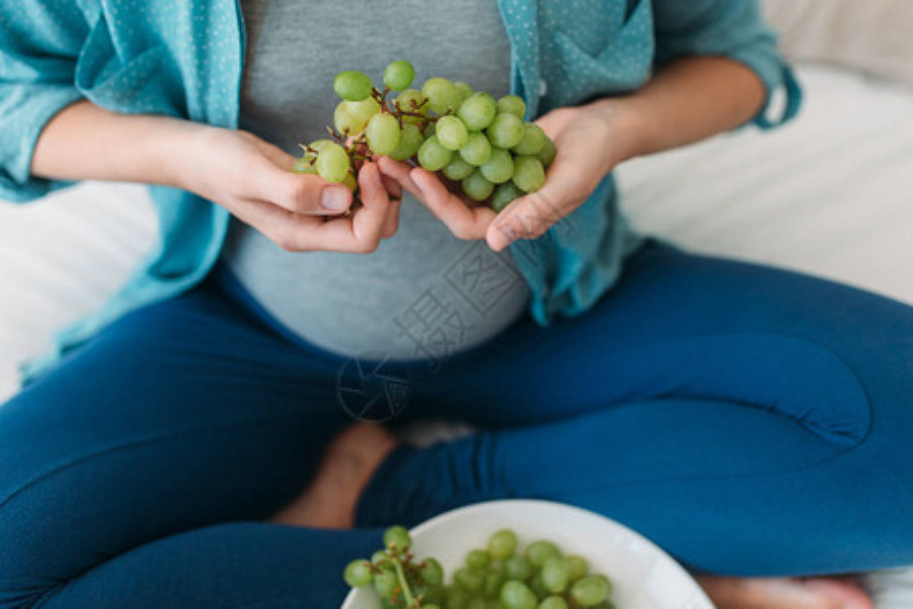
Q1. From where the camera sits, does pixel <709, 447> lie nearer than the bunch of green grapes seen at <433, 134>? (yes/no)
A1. no

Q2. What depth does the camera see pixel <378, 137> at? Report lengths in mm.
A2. 713 millimetres

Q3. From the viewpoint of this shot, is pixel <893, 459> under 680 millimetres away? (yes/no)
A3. no

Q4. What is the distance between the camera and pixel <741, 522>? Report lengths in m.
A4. 0.921 metres

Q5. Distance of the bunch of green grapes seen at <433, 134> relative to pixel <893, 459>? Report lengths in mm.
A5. 488 millimetres

